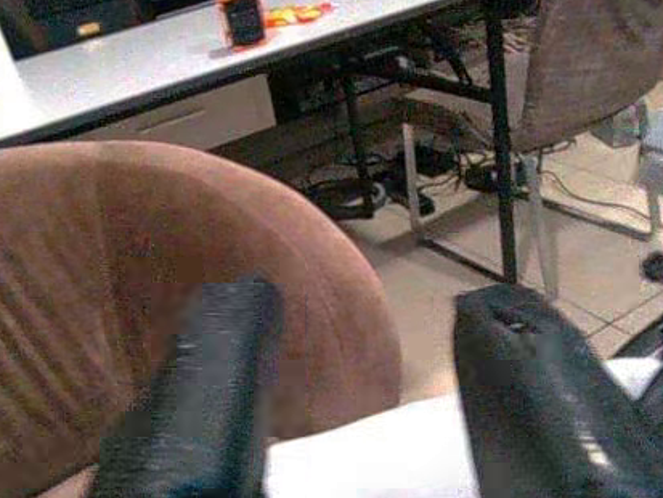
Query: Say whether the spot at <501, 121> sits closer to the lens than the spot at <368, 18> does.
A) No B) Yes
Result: A
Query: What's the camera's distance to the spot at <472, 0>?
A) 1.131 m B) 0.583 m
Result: A
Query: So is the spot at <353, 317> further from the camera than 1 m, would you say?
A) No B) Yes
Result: A
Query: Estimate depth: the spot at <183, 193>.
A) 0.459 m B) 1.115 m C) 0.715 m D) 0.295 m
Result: C
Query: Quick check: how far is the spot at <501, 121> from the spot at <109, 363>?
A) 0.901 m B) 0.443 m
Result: A
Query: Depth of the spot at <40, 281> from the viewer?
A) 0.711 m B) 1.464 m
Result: A
